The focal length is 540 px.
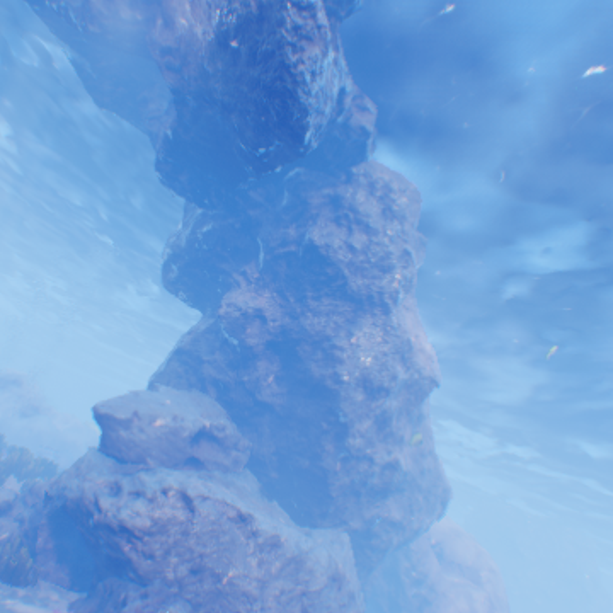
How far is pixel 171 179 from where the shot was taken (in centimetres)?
1366

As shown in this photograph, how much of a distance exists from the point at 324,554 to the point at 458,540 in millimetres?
12771

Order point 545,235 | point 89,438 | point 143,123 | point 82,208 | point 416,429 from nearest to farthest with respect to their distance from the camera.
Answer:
point 143,123
point 545,235
point 416,429
point 82,208
point 89,438

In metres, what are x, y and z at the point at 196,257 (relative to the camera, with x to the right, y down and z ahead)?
(-3.20, -1.38, 15.31)

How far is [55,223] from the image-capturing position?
28.3 meters

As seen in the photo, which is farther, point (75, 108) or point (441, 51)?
point (75, 108)

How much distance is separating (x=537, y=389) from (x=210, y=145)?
18.6 metres

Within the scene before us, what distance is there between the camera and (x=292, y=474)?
588 inches

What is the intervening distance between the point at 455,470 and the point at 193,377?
34.5m

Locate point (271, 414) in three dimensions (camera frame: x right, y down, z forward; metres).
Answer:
(-1.02, 2.94, 14.74)

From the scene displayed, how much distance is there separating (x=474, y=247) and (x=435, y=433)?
74.1 feet

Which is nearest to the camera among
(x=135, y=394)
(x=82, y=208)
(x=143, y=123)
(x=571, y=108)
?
(x=571, y=108)

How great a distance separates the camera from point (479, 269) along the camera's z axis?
58.8ft

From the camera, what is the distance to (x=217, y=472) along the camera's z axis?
507 inches

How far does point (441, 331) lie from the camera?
22.9 metres

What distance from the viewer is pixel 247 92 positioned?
32.0 ft

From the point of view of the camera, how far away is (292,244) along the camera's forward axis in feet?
46.5

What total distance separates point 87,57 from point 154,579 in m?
12.3

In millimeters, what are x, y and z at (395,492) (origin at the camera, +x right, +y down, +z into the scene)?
(2616, 5675, 16910)

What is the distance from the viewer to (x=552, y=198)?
14034 millimetres

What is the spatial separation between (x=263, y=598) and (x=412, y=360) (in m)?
7.00

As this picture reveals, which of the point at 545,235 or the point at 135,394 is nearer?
the point at 135,394

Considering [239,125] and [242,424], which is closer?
[239,125]
